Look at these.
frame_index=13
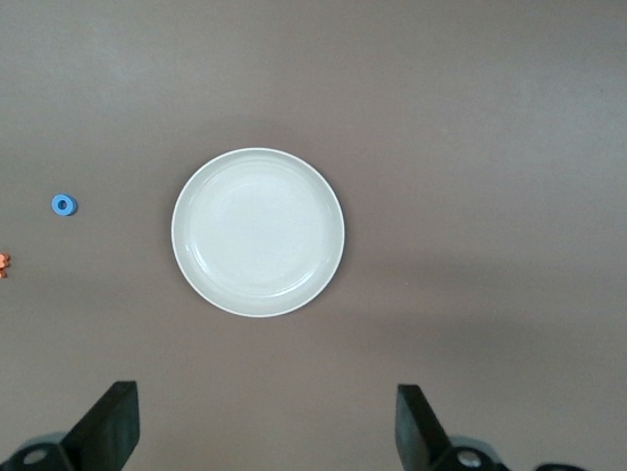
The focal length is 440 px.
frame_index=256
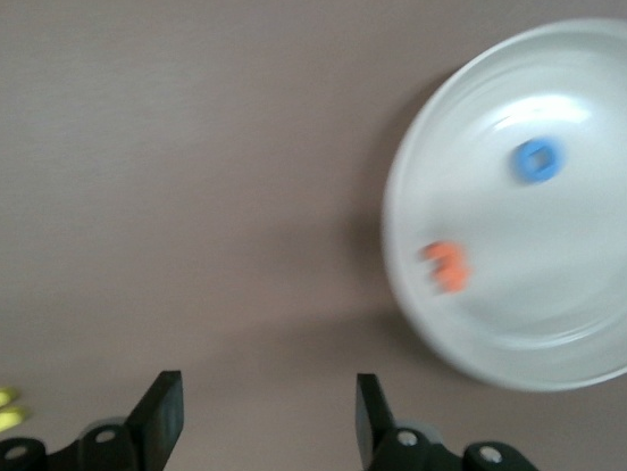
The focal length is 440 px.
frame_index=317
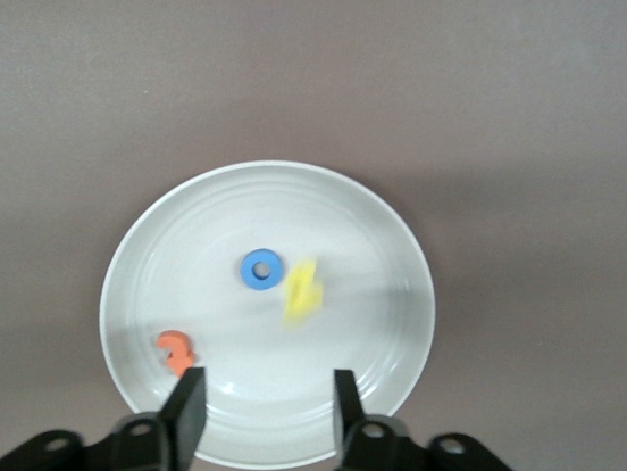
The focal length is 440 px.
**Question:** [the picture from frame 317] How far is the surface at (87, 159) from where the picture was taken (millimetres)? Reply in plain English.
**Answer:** Roughly 252 mm from the viewpoint.

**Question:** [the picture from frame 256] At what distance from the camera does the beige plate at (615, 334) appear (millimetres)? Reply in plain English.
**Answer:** Around 267 mm.

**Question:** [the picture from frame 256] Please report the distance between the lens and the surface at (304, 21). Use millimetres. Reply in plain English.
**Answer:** Roughly 241 mm from the viewpoint.

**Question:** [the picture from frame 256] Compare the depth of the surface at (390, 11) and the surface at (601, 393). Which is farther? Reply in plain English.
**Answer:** It would be the surface at (601, 393).

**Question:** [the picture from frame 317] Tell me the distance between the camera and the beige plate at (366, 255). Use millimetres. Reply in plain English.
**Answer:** That's 274 mm.

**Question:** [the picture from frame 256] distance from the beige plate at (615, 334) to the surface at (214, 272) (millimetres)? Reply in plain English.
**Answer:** Roughly 244 mm.

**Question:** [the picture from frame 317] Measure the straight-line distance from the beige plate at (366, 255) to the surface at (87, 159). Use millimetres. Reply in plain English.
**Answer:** Roughly 175 mm in a straight line.

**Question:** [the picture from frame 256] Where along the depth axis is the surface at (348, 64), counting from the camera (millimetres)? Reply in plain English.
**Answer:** I'd estimate 245 mm.

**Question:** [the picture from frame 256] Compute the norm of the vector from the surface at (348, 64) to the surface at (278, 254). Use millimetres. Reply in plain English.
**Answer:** Just about 115 mm.

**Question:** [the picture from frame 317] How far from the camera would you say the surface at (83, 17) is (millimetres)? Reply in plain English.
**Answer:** 234 mm from the camera.

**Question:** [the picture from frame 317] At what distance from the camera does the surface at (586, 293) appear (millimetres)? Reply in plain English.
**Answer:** 304 mm, roughly.

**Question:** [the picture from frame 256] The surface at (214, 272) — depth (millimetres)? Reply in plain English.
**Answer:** That's 259 mm.

